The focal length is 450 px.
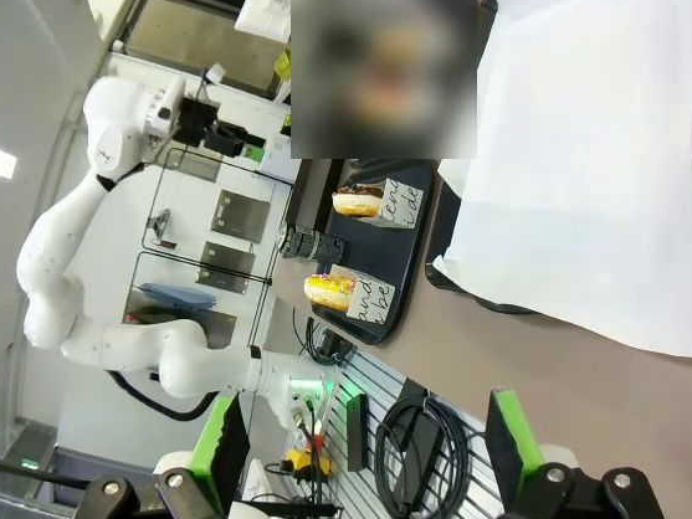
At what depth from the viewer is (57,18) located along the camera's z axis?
8.154ft

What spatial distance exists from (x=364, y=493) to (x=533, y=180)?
26.15 inches

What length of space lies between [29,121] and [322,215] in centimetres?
311.0

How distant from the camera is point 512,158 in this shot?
397mm

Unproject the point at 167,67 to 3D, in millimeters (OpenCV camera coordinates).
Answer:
(-1653, -1795, 3740)

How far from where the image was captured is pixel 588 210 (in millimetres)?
303

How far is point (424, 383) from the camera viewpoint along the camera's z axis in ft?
1.55

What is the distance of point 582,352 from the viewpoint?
297 mm

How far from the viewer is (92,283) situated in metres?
3.68

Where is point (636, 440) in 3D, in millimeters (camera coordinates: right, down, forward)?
(188, 114, 233)

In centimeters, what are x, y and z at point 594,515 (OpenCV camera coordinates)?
(5.6, 5.7, 8.0)

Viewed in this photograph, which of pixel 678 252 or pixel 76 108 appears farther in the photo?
pixel 76 108

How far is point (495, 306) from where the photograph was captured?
0.38 meters

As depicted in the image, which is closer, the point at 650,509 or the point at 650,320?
the point at 650,509

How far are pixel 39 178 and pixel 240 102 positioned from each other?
1.91 metres

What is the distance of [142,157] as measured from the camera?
0.72 meters

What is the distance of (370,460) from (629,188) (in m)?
0.69

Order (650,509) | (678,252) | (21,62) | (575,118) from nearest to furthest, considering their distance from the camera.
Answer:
1. (650,509)
2. (678,252)
3. (575,118)
4. (21,62)

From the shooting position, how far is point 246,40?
12.651 ft

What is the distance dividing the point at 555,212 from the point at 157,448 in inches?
175.94

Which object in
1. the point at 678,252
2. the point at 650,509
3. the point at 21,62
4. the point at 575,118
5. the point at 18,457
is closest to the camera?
the point at 650,509

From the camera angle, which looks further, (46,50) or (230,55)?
(230,55)

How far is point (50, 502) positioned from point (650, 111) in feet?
16.65
